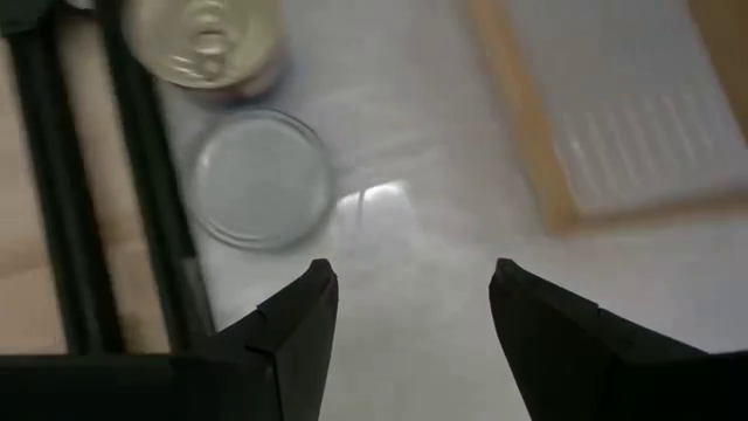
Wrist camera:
Input: Want the gold-lidded tin seen at (x=206, y=42) farther from the image centre? Push it from which side, right or left?
(a) left
(b) right
Output: b
Input: Measuring sideways from the silver-topped tin seen at (x=260, y=177), which edge of the frame, left or right, could a ruler reach only in the longest distance?
(a) left
(b) right
Output: b
